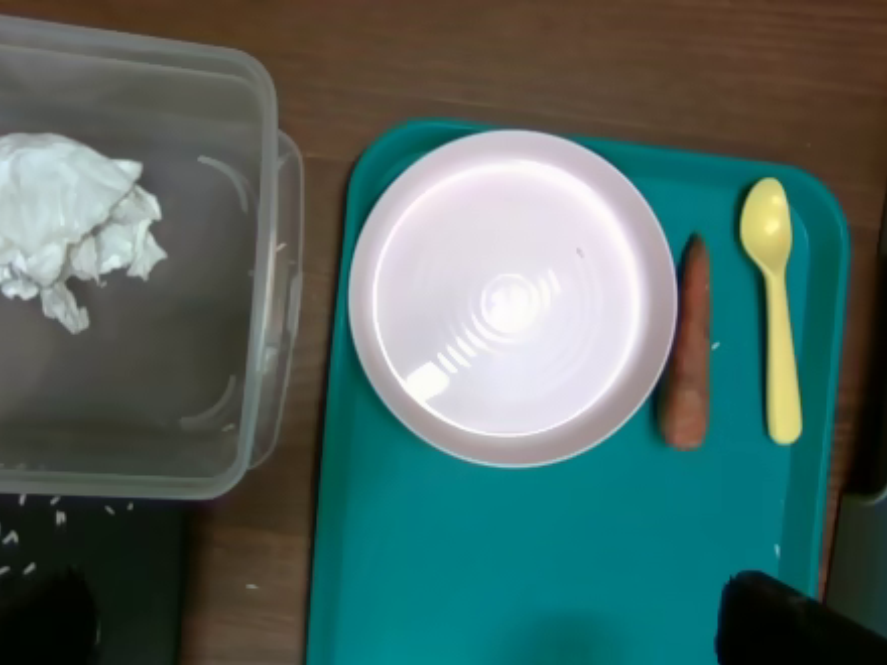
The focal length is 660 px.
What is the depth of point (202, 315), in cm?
36.4
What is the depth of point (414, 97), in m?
0.38
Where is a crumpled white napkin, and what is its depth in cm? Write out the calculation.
Location: (51, 218)
Edge pixels: (13, 298), (92, 150)
Span in pixels = √((92 - 13)² + (298 - 150)²) = 168 px
True span ≈ 8.5 cm
Distance = focal length × true span / span in pixels = 660 × 8.5 / 168 = 33.4 cm
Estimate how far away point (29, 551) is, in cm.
35.4
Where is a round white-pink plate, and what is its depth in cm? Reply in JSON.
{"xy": [513, 297], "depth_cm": 38.1}
